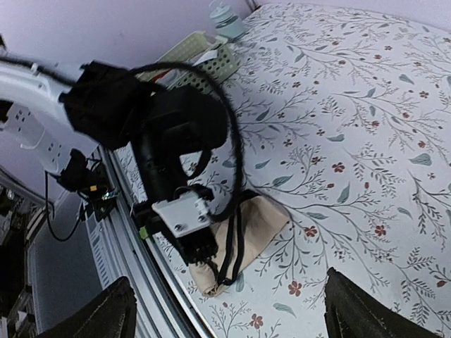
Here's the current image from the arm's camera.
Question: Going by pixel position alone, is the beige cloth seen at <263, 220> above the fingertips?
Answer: yes

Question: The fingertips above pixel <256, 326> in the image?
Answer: yes

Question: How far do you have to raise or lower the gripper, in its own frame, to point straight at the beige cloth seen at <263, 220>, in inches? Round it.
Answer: down: 4 inches

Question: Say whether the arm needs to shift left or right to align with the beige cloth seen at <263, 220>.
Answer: right

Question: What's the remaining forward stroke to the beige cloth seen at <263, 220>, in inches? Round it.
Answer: roughly 8 inches

